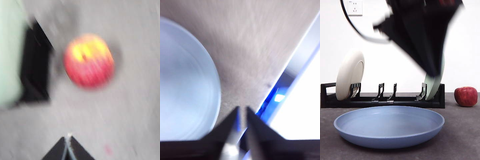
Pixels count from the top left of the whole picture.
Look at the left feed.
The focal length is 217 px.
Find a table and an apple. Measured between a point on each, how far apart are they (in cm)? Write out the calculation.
Table: pixel (152, 106), depth ≈ 31.7 cm
Apple: pixel (89, 60), depth ≈ 32.1 cm
Gap in the image plane ≈ 11.3 cm
Depth gap = 32.1 - 31.7 = 0.4 cm
Distance = √(gap in the image plane² + depth gap²) = √(11.3² + 0.4²) = 11.3 cm
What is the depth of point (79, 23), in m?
0.433
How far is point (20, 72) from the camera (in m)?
0.322
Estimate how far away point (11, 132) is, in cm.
37.8
